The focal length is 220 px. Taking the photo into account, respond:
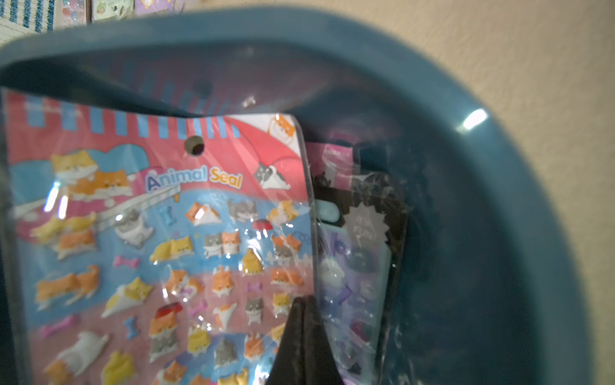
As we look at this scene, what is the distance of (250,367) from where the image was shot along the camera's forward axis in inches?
3.77

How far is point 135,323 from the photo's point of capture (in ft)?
0.28

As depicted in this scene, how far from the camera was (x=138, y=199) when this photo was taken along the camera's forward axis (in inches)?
3.37

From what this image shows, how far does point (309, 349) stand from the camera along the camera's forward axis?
68 mm

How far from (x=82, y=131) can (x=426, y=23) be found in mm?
127

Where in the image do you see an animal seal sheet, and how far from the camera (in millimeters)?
(167, 233), 91 millimeters

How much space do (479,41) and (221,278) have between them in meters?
0.13

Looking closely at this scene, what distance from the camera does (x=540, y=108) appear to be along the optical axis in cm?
6.6

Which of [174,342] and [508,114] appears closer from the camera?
[508,114]

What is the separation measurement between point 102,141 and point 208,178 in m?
0.04

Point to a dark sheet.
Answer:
[362, 249]

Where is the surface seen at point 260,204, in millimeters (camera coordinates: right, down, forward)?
(-19, 6, 96)

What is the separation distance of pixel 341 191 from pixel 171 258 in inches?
3.04

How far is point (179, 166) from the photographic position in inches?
3.61

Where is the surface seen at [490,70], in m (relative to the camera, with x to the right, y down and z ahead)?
(0.062, -0.037, 0.071)

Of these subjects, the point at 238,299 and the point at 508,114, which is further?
the point at 238,299

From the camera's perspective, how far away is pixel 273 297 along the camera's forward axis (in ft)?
0.32

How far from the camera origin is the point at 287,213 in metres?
0.10
